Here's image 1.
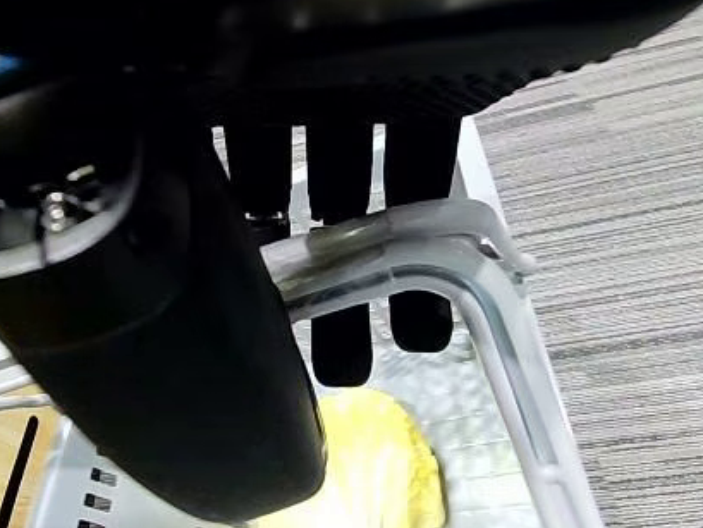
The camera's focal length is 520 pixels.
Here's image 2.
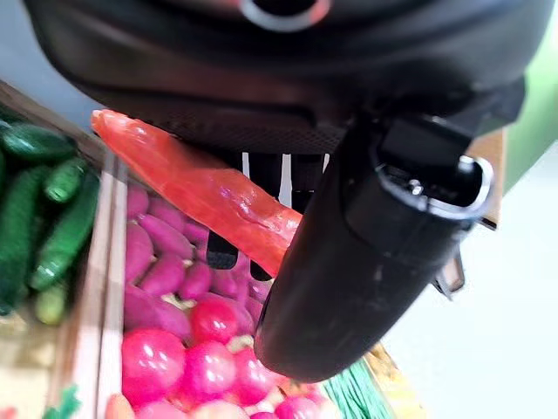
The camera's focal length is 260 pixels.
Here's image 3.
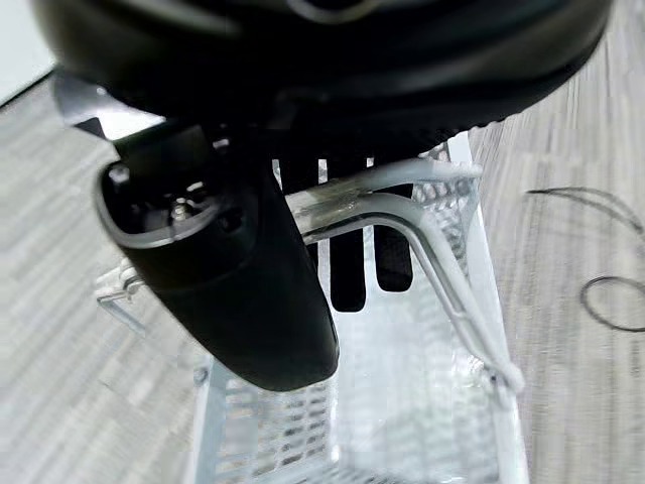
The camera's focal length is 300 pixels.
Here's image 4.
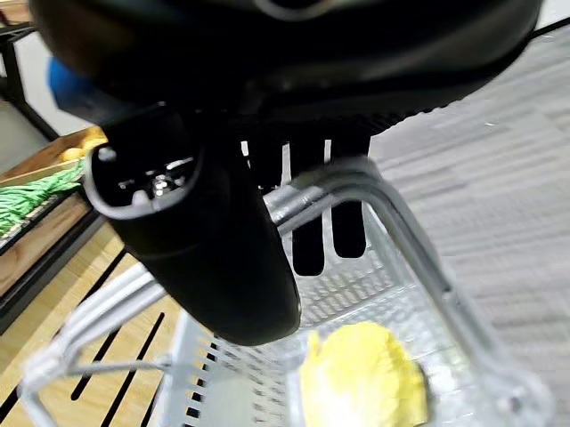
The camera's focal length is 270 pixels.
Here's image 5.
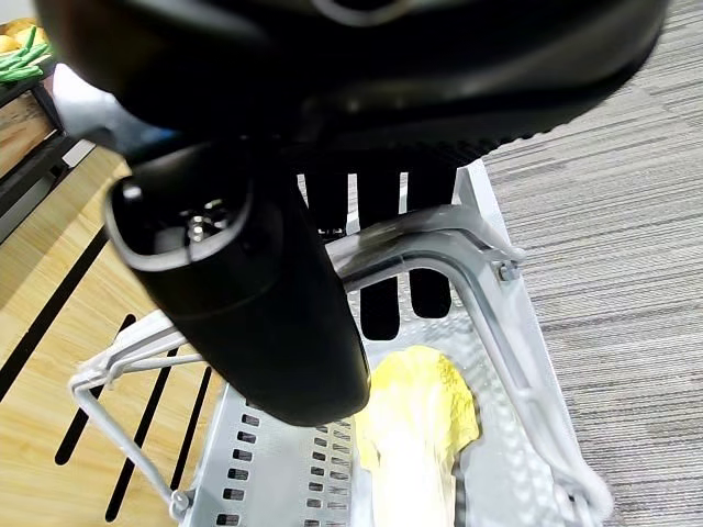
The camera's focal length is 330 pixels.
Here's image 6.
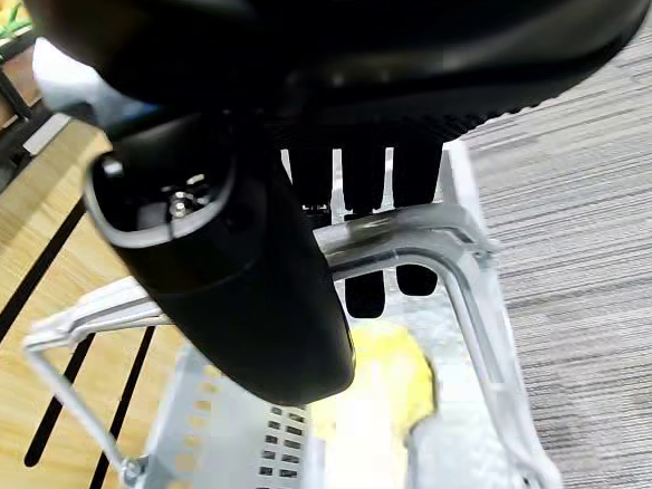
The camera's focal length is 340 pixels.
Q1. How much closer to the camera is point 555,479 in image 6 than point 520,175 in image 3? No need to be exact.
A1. 669 mm.

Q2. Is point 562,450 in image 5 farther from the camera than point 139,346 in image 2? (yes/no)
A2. No.

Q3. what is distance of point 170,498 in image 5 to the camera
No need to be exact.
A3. About 252 mm.

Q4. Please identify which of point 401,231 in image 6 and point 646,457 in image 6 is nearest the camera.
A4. Point 401,231 in image 6.

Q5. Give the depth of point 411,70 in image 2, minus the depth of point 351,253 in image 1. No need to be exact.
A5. -54 mm.

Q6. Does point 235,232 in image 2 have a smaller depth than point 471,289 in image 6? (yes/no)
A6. No.

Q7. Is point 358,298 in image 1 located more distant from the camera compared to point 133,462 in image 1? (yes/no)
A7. Yes.

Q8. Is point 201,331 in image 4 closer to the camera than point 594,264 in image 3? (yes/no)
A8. Yes.

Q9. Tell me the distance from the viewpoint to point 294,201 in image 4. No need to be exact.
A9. About 99 mm.

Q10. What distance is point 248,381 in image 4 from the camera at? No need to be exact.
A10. About 344 mm.

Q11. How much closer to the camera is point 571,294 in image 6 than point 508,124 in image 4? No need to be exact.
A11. 424 mm.

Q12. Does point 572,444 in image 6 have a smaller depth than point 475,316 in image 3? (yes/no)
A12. No.

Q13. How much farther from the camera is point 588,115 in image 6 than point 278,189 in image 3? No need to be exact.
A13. 805 mm.

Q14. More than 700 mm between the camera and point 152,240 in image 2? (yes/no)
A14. No.

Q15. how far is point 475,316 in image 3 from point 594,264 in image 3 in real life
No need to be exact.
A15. About 657 mm.

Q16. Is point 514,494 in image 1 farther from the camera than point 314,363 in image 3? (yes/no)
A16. Yes.

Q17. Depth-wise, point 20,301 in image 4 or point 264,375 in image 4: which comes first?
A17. Point 264,375 in image 4.

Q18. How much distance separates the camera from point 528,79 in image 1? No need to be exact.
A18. About 68 mm.

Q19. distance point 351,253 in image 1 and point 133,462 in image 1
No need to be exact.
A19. About 53 mm.

